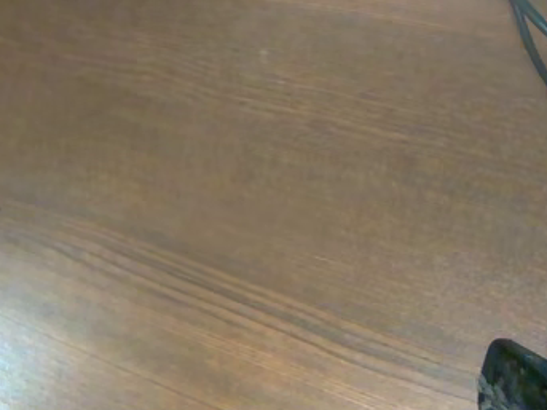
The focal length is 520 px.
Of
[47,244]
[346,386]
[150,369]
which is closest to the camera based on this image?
[346,386]

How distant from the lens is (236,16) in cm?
45.4

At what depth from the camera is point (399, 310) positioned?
0.41m

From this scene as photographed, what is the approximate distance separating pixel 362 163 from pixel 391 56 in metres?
0.09

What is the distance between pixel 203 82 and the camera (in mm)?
453

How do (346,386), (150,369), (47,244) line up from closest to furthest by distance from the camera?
(346,386)
(150,369)
(47,244)

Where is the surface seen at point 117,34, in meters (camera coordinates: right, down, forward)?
(-0.148, -0.162, 0.473)

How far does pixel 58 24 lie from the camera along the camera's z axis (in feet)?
1.59

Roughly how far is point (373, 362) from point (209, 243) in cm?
15.9

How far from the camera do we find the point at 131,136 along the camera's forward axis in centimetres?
45.9

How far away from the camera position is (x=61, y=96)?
1.562ft

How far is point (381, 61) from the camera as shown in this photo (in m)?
0.43

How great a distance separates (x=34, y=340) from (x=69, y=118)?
205mm

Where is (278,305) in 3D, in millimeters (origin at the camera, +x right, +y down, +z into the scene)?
(3, 80, 422)

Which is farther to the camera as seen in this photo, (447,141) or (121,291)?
(121,291)

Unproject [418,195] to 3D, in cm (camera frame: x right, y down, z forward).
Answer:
(11.2, -0.8, 41.2)

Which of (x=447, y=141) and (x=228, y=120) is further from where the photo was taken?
(x=228, y=120)

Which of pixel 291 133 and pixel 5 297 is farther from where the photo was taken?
pixel 5 297

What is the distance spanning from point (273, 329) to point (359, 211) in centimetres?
11.7

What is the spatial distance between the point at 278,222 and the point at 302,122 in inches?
3.39

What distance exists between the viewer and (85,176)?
0.46 metres

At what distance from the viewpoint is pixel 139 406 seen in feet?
1.42

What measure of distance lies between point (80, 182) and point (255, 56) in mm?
196
